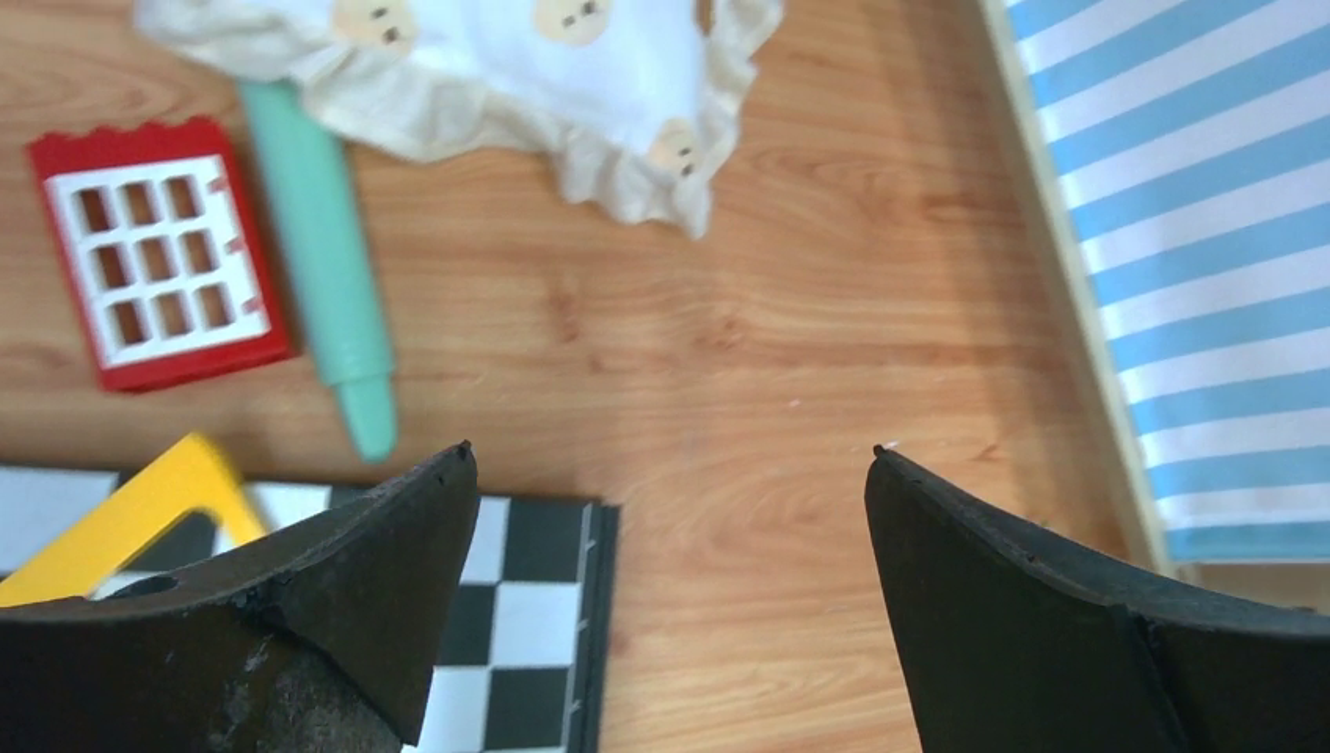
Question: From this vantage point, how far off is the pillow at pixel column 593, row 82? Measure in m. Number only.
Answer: 0.303

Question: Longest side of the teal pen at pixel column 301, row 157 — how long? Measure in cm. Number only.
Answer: 15.8

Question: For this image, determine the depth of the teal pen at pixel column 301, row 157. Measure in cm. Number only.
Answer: 27.6

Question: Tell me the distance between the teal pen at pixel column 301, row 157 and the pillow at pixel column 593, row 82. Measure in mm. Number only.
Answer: 127

